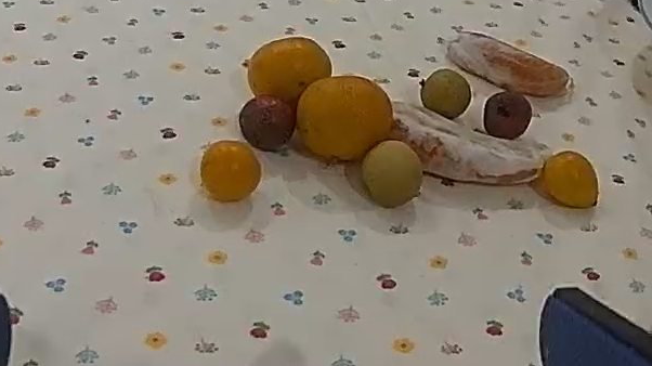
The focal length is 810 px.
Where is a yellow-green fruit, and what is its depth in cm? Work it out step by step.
Pixel: (393, 169)
Edge pixels: (379, 143), (404, 203)
Size in pixels = sqrt((404 - 379)^2 + (203 - 143)^2) = 65 px
Actual size ≈ 2.7 cm
Depth = focal length * actual size / size in pixels = 810 * 2.7 / 65 = 33.6 cm
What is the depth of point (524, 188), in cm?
35.1
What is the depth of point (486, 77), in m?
0.417
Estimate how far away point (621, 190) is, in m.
0.353
